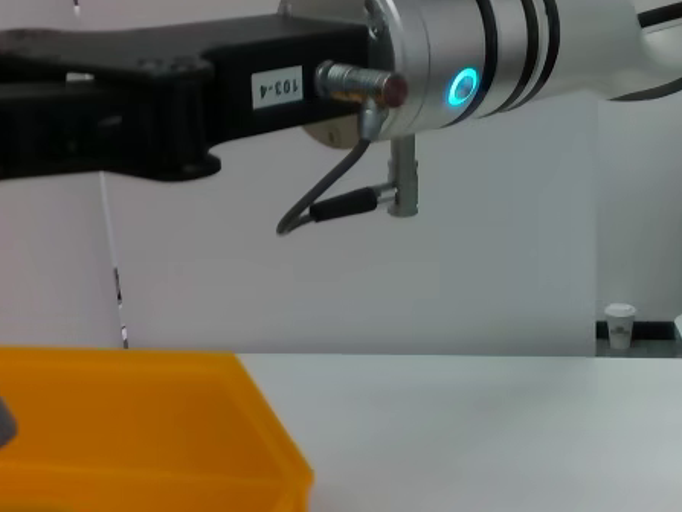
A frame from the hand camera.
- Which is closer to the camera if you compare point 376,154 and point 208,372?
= point 208,372
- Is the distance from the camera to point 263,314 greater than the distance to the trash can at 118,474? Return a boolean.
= true
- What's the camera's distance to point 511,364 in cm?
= 71.1
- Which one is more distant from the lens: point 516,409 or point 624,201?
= point 624,201
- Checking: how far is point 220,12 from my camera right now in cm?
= 72.4
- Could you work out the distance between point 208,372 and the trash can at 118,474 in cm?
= 7.4
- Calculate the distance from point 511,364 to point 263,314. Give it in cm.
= 21.3
